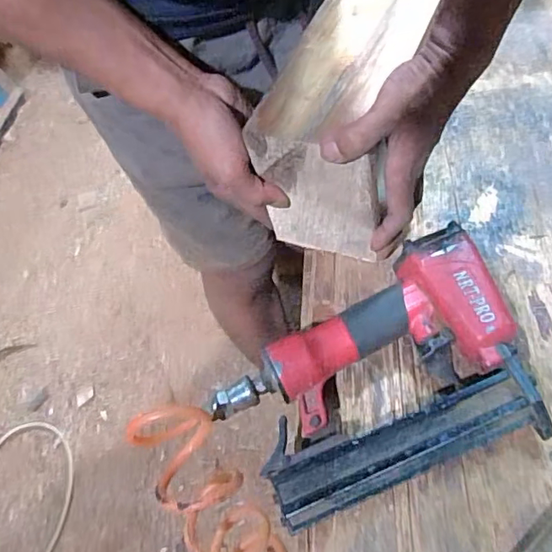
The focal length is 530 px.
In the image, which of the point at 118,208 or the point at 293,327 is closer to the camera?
the point at 293,327

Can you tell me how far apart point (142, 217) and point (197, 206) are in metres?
0.831

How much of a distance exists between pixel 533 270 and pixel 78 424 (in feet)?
3.320

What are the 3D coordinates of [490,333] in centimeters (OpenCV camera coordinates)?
(16.5, 4.2, 40.6)

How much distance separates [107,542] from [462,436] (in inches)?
35.29

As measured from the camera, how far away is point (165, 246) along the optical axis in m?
1.319

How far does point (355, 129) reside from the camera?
0.359 m

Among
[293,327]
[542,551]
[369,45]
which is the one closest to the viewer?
[542,551]

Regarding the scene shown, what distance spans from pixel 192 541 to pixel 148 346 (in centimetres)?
84.6

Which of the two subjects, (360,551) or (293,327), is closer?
(360,551)

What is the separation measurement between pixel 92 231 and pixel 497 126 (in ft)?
3.618

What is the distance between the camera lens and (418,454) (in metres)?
0.389

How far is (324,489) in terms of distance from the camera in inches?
15.26

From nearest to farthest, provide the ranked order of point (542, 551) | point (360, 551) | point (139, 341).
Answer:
point (542, 551) < point (360, 551) < point (139, 341)

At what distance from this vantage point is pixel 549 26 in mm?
631

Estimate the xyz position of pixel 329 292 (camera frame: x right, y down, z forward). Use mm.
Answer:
(51, 13, 498)

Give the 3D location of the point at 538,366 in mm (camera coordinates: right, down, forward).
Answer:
(215, 71, 433)

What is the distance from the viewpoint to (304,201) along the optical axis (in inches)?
18.20

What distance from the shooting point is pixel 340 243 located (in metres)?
0.502

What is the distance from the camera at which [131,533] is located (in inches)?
41.93

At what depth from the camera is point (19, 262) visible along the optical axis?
1.392m

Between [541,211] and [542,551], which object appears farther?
[541,211]

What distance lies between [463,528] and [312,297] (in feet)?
0.719
